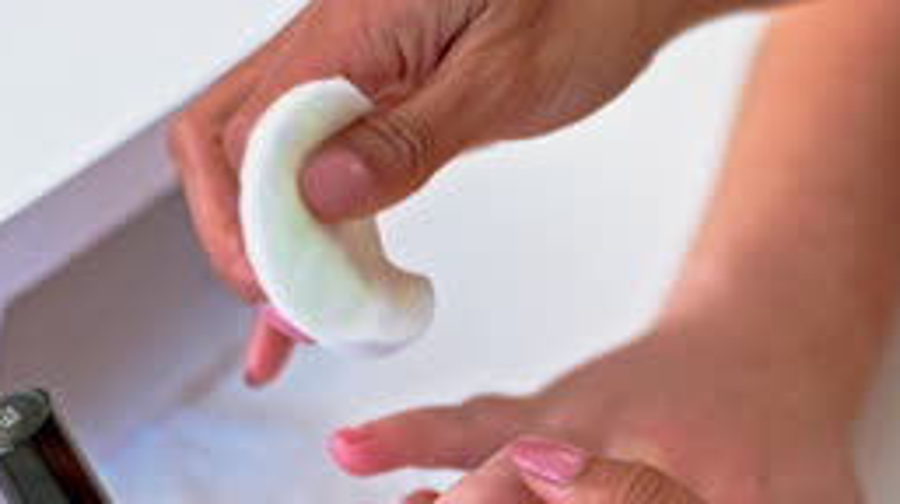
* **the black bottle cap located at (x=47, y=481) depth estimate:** 47.1 centimeters.
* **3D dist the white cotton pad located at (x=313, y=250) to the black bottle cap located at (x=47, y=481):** 6.4 centimeters.
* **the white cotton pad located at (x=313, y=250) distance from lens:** 48.3 centimeters.
